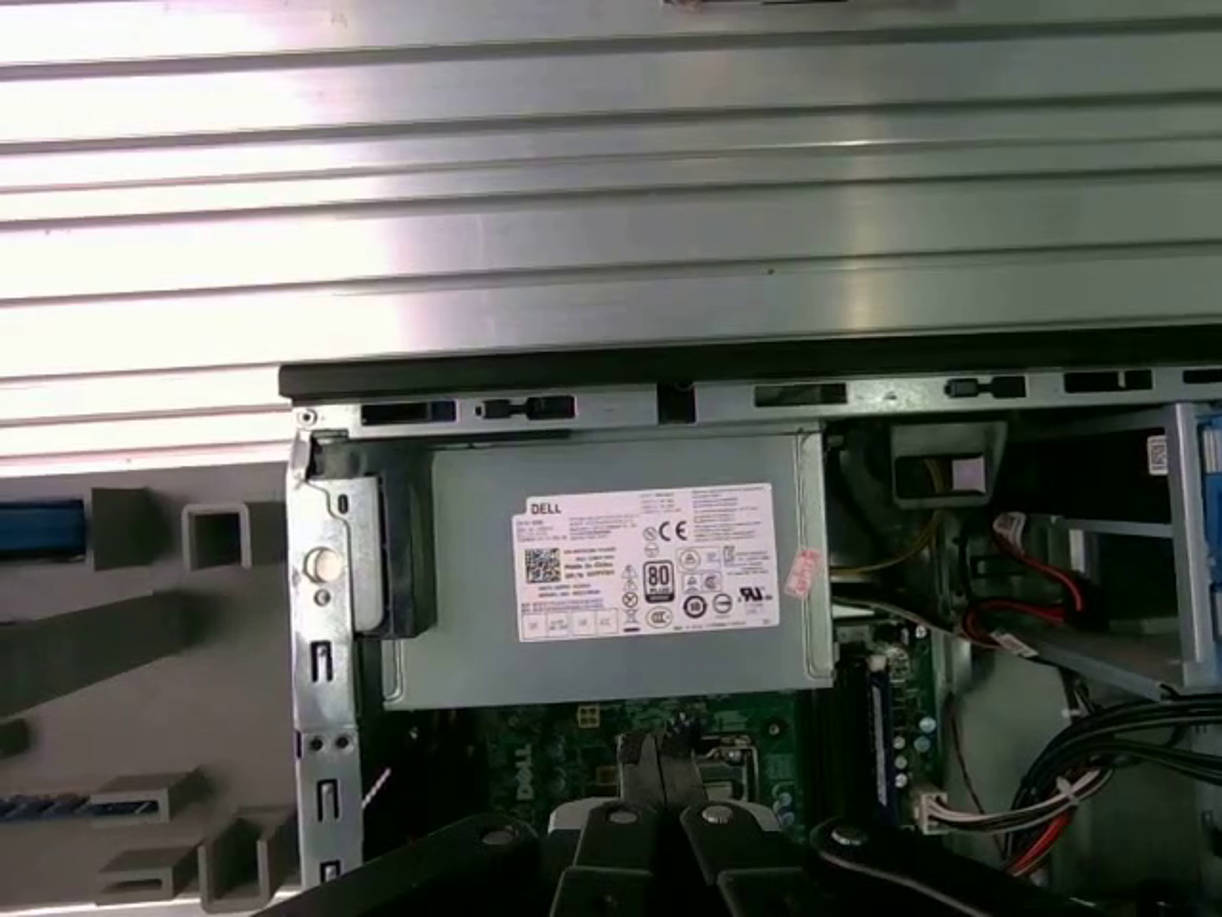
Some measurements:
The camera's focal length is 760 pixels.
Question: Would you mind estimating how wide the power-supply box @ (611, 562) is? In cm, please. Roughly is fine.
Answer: Approximately 8 centimetres.

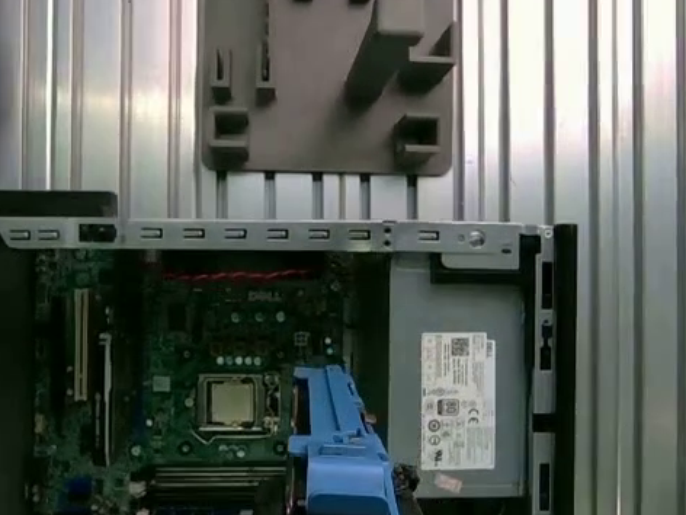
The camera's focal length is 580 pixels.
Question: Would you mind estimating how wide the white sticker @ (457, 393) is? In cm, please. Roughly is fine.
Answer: Approximately 4 centimetres.

